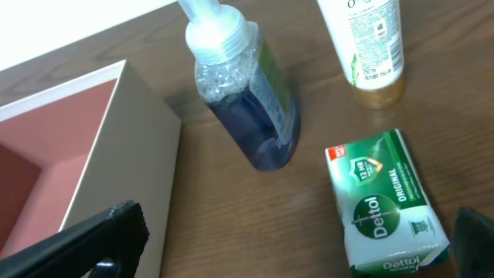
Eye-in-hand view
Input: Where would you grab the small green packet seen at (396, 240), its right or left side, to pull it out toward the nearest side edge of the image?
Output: Right
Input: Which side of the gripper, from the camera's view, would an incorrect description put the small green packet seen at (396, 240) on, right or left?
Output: Left
